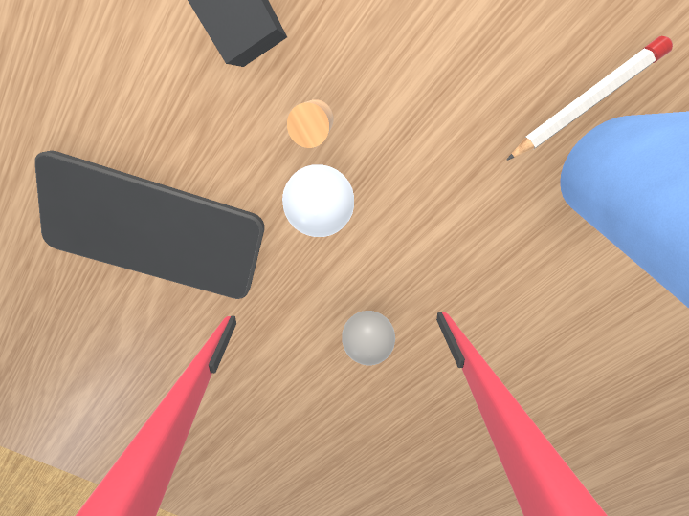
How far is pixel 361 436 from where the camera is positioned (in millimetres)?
332

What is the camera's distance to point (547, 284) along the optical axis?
0.247 meters

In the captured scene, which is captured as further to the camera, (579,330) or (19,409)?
(19,409)

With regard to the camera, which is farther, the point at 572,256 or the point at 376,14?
the point at 572,256

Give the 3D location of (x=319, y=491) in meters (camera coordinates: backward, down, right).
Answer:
(-0.379, 0.267, -0.029)

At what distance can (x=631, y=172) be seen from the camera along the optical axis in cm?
15.1

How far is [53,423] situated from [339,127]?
0.401 m

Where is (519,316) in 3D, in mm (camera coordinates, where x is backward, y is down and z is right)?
(-261, 46, 138)

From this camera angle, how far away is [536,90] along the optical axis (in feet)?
0.619

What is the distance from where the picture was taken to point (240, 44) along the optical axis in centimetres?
15.6

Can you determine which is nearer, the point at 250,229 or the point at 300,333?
the point at 250,229

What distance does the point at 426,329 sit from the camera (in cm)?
26.9

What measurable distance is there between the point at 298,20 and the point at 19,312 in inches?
12.12

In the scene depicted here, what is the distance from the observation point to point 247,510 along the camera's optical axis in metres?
0.400

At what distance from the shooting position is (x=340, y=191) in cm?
18.2

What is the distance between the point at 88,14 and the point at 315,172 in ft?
0.478

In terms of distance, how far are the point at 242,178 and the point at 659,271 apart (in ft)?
0.719
